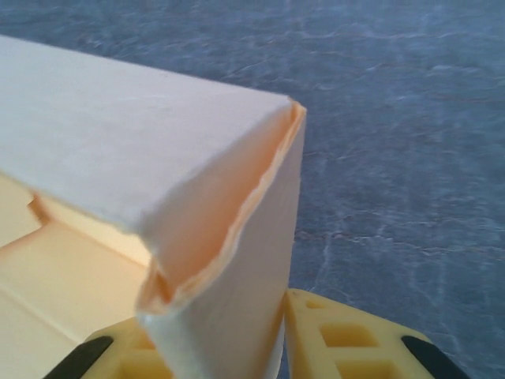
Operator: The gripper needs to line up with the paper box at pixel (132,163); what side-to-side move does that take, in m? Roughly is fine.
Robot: Approximately 0.02 m left.
